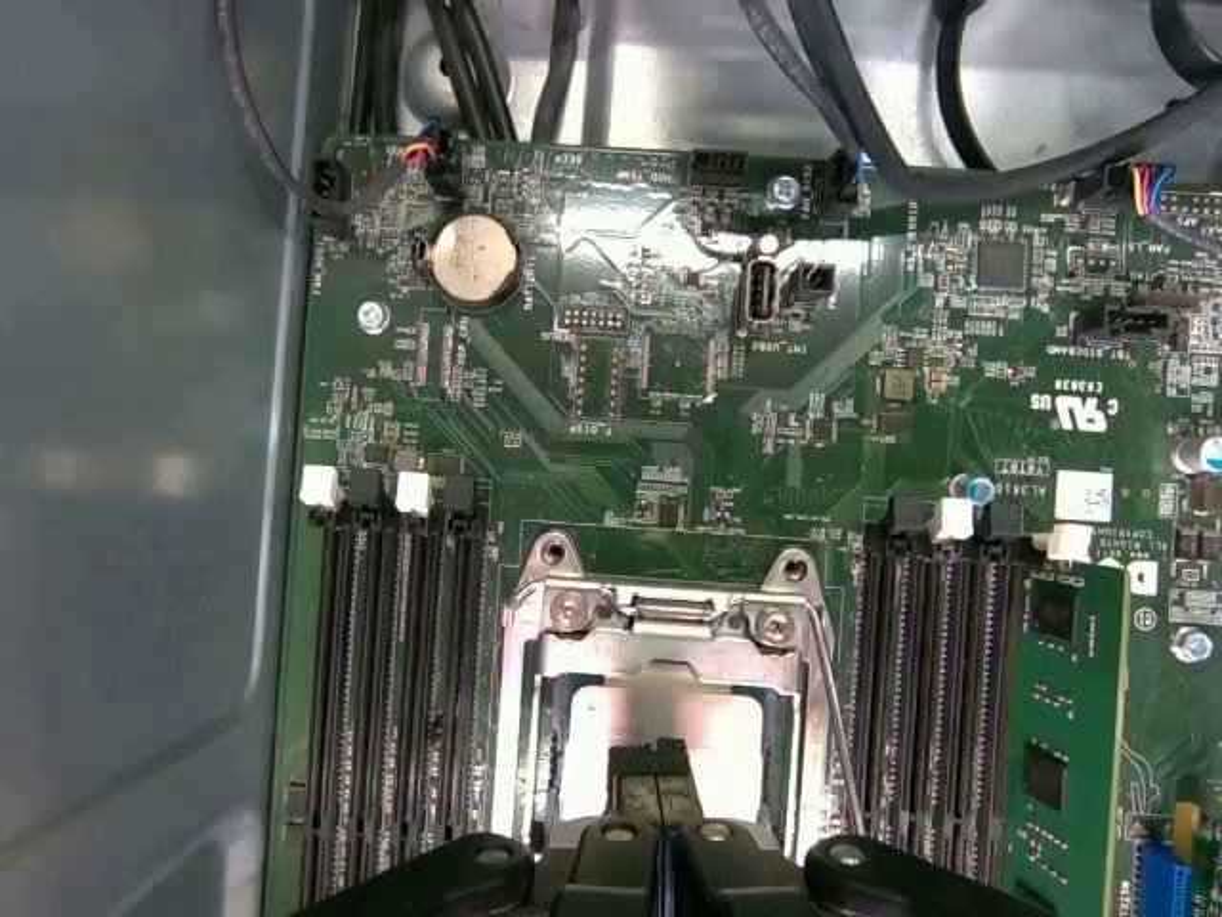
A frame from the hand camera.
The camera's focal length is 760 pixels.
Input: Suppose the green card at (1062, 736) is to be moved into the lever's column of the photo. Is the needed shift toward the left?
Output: yes
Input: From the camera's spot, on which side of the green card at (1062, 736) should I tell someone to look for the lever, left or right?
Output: left
